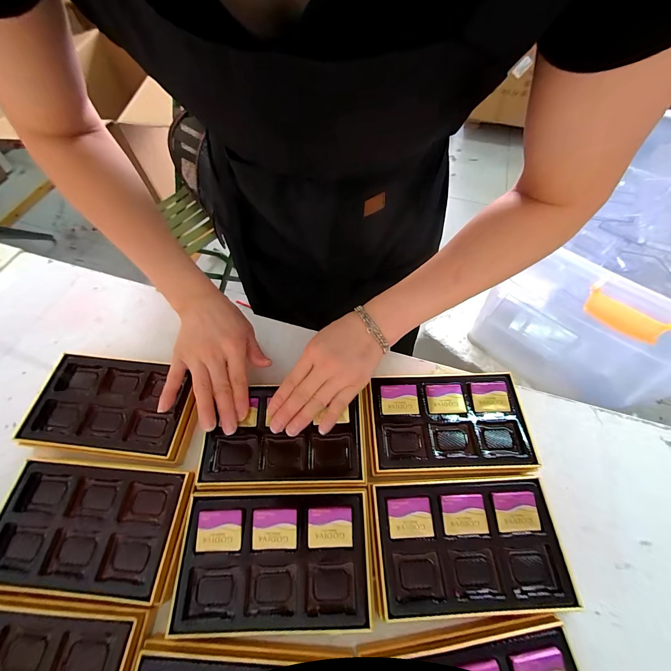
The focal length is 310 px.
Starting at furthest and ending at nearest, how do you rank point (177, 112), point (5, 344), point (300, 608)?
point (177, 112)
point (5, 344)
point (300, 608)

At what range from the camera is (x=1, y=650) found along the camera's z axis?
24.1 centimetres

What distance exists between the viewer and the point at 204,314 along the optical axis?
1.116ft

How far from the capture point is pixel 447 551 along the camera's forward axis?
272 millimetres

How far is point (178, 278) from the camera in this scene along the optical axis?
1.130 feet

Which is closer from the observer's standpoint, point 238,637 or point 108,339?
point 238,637

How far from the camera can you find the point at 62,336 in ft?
1.331

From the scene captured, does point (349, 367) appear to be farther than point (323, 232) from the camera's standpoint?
No

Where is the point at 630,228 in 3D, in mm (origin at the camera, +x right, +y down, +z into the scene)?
(848, -308, 884)

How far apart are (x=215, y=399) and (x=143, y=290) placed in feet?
0.775

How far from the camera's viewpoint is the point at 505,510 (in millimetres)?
284

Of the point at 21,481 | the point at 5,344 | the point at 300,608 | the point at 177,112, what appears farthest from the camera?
the point at 177,112

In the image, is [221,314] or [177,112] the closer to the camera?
[221,314]

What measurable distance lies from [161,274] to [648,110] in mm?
421

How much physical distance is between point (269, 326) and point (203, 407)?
13.7 centimetres

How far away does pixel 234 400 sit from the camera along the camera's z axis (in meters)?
0.324

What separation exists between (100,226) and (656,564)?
64.1cm

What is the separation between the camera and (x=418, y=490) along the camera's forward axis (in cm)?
29.3

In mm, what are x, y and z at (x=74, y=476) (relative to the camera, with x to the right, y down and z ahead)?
(-251, 135, 296)

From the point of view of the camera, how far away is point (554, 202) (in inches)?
9.90

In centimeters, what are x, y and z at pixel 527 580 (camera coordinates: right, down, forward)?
(16.5, 21.1, 26.4)

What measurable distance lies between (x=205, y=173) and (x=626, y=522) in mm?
1234

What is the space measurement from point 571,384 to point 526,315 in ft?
0.742
